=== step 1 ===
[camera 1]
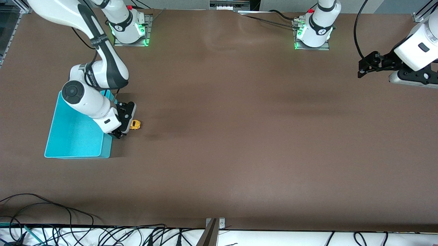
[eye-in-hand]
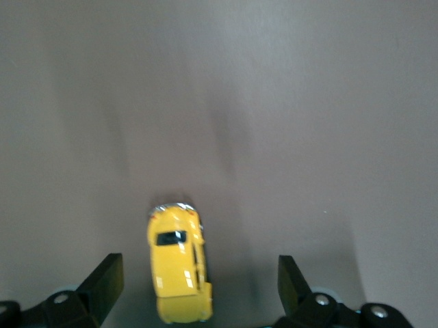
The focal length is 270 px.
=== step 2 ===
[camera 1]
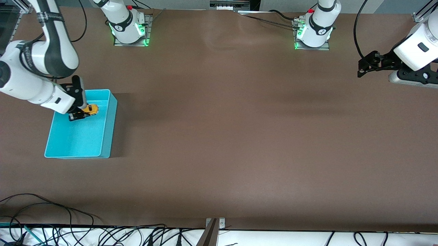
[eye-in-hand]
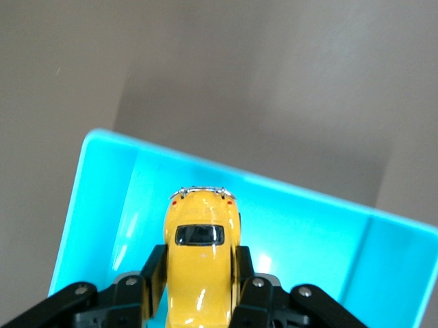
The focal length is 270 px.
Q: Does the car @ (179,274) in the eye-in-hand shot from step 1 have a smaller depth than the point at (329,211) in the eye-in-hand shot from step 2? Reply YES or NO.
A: YES
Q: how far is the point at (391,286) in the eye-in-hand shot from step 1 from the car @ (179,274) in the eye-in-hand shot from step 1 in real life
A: approximately 19.5 cm
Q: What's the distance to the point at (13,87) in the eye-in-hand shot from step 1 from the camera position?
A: approximately 23.7 cm
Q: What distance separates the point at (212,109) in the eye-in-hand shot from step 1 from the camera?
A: approximately 23.5 cm
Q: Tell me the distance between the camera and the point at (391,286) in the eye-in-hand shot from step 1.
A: approximately 24.3 cm
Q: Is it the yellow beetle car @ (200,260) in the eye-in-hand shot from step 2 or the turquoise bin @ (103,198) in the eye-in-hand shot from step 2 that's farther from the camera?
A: the turquoise bin
